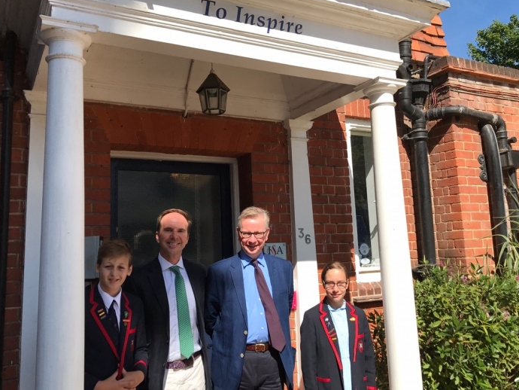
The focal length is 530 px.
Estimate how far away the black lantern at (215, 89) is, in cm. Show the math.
Opposite edges: (212, 68), (212, 115)
Physical size ~ 37.5 cm
Size in the image = 115 - 68 = 47 px
Depth = focal length * physical size / size in the image = 530 * 37.5 / 47 = 422.9 cm
